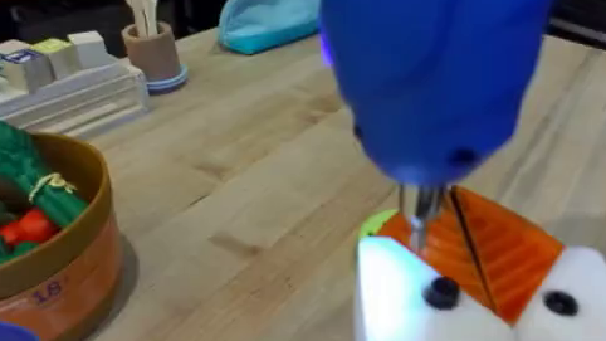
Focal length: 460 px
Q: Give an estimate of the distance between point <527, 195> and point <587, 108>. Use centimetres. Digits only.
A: 25.3
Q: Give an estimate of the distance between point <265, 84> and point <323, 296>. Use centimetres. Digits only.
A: 35.6
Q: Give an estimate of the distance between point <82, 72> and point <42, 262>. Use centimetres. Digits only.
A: 32.2
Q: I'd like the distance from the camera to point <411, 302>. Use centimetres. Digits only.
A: 10.5
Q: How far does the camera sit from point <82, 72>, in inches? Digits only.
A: 20.4
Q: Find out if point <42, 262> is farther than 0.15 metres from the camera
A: yes
